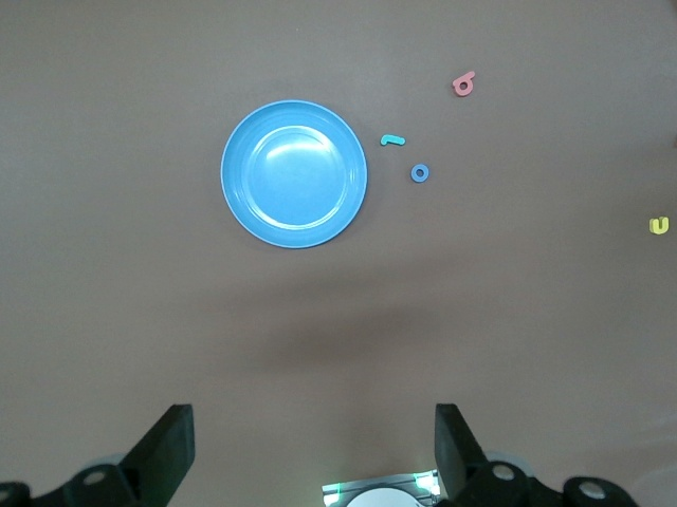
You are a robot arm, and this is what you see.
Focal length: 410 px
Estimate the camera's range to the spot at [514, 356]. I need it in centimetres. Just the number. 63.8
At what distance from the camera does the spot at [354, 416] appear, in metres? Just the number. 0.648
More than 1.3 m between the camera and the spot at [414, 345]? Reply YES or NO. NO
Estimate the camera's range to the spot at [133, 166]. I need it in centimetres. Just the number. 56.8
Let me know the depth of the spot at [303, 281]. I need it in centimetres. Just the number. 60.6
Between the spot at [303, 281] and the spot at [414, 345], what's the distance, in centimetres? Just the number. 19.7
